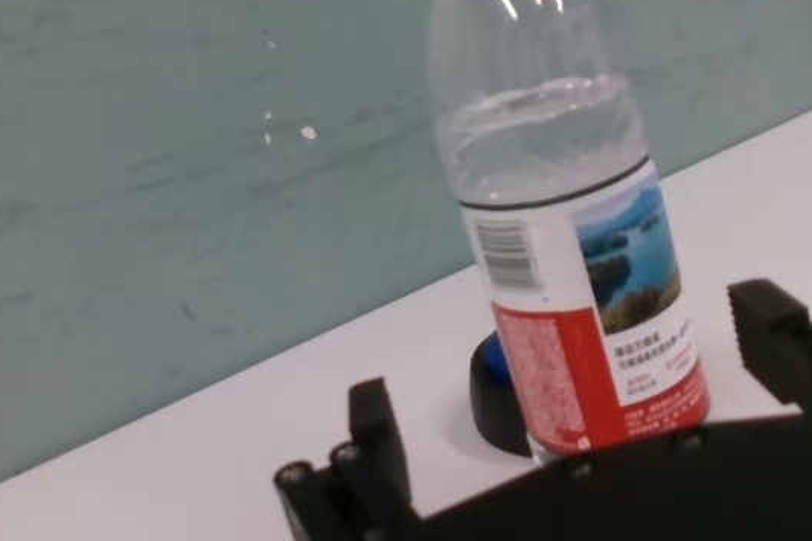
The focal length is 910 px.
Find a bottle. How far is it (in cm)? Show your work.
Pixel: (538, 125)
Edges: (450, 182), (642, 126)
Span in pixels = sqrt((642 - 450)^2 + (182 - 126)^2) = 200 px
Real span ≈ 6.2 cm
Distance from the camera = focal length * real span / span in pixels = 910 * 6.2 / 200 = 28.2 cm
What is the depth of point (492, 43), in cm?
28.2
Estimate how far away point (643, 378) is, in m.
0.289
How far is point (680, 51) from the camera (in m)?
0.680
